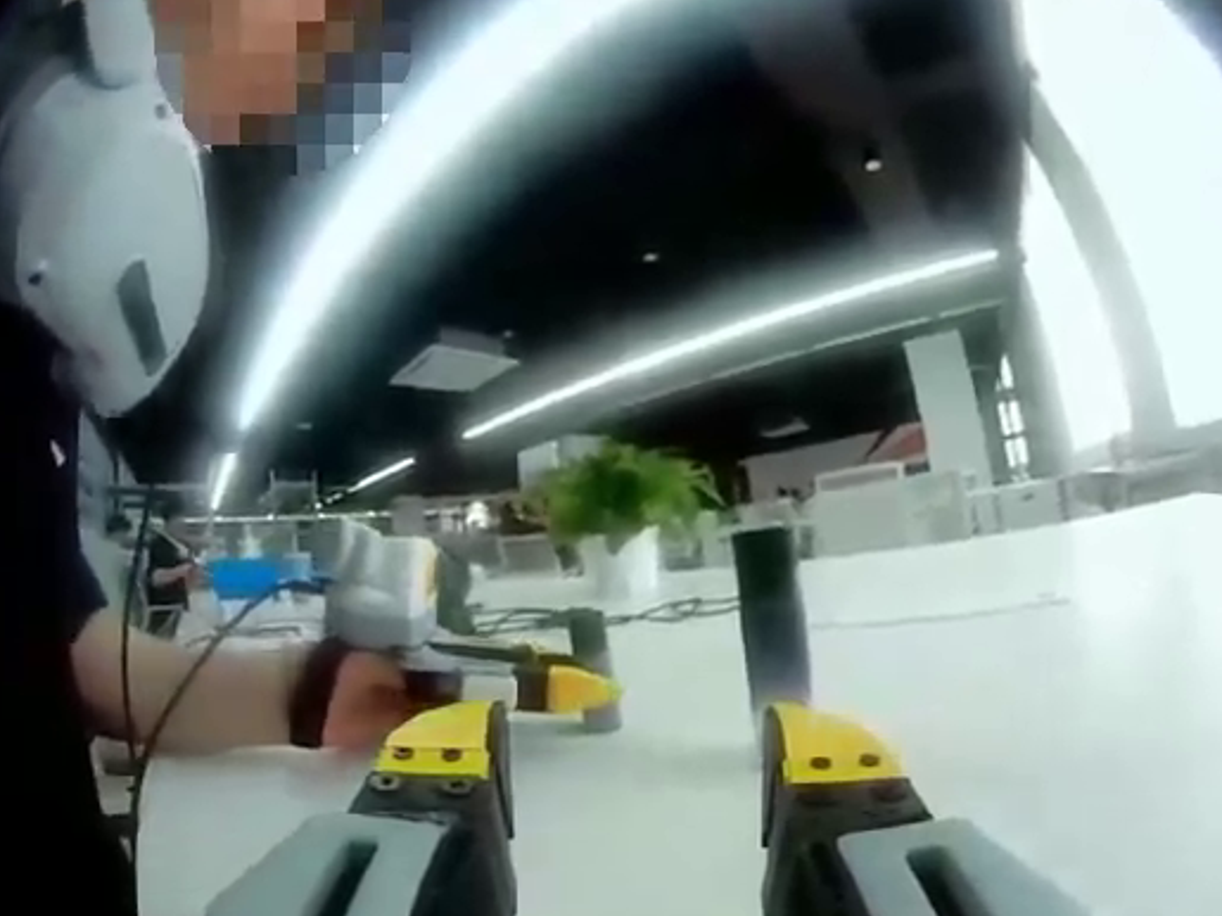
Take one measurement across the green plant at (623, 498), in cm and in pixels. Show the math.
True span: about 18.2 cm
Endpoints: (604, 445), (636, 532)
Span in pixels = sqrt((636 - 604)^2 + (532 - 445)^2) = 93 px
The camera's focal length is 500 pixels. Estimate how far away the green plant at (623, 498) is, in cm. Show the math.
Depth = focal length * true span / span in pixels = 500 * 18.2 / 93 = 97.8 cm
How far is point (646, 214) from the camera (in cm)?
270.3
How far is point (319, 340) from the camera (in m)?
3.197
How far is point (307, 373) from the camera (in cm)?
357.8
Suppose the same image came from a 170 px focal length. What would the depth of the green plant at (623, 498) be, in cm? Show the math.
Depth = focal length * true span / span in pixels = 170 * 18.2 / 93 = 33.3 cm
